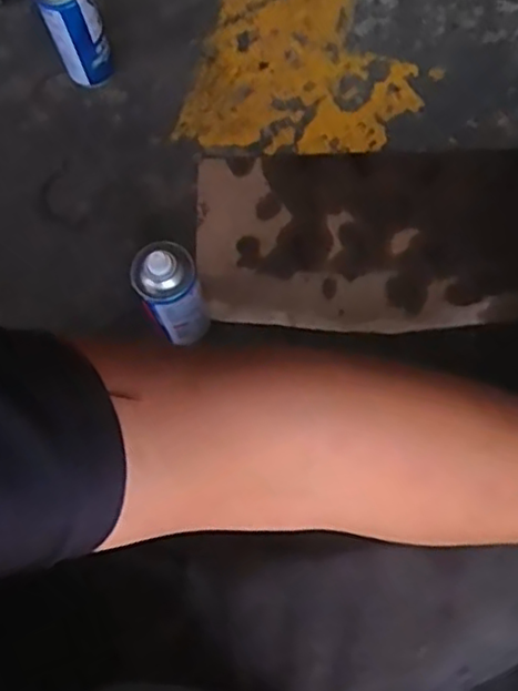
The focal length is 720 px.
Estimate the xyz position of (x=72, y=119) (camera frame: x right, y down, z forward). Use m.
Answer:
(-0.261, -0.318, 0.986)

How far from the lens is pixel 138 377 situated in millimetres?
257

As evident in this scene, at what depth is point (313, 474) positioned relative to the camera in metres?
0.288

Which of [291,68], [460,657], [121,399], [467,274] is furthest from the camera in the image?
[291,68]

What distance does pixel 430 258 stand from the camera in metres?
0.873

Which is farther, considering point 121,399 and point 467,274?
point 467,274

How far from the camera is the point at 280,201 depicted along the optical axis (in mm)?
902

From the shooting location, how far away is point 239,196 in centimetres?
90.7

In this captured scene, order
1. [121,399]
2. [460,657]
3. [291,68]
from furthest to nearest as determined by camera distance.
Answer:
1. [291,68]
2. [460,657]
3. [121,399]

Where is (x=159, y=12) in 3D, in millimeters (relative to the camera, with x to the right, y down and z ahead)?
(-142, -474, 991)

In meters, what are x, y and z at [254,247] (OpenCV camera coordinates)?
(-0.006, -0.122, 0.886)

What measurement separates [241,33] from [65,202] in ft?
1.106

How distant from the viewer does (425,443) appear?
0.292 metres

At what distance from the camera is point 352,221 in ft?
2.916

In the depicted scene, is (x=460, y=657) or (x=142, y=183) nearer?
(x=460, y=657)

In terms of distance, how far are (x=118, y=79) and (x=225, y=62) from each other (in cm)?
15.1

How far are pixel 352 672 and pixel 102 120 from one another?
77.2cm

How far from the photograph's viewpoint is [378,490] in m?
0.302

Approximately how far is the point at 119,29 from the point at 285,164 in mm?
313

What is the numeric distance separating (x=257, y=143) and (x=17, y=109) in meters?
0.341

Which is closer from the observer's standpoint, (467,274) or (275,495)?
(275,495)

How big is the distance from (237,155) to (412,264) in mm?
265

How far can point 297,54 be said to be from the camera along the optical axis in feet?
3.162
